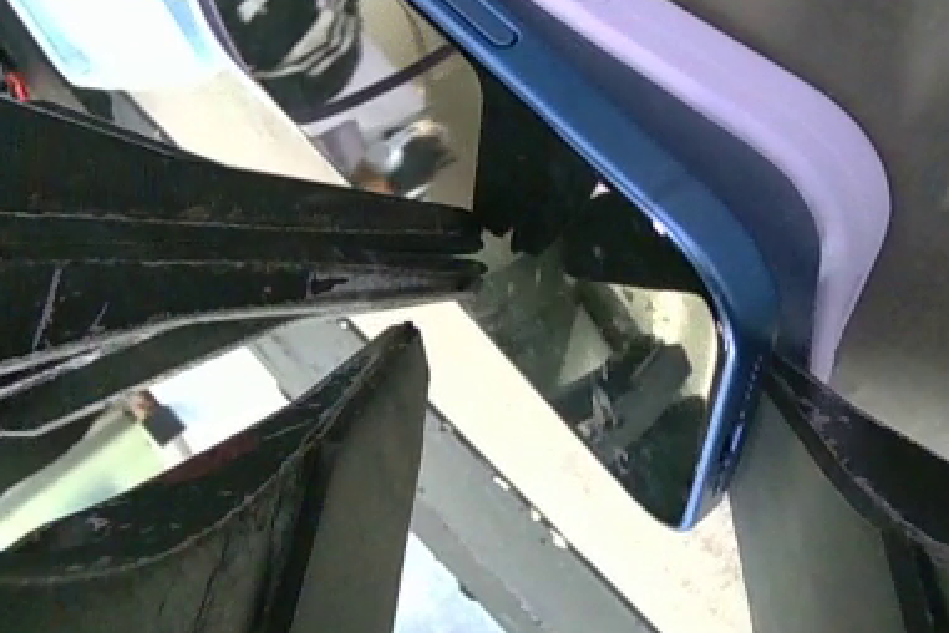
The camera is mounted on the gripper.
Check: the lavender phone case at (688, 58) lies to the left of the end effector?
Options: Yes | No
No
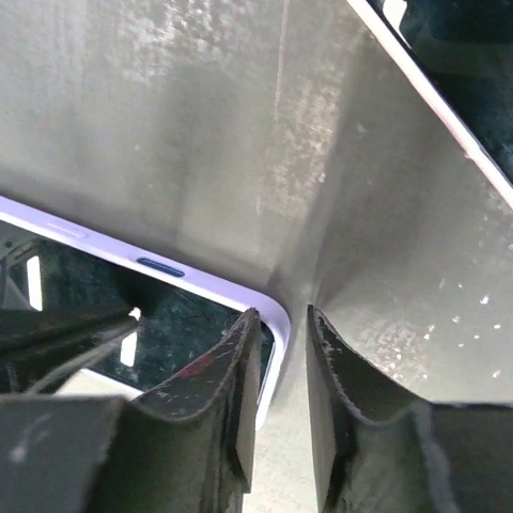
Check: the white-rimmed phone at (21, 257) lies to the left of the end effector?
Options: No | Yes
Yes
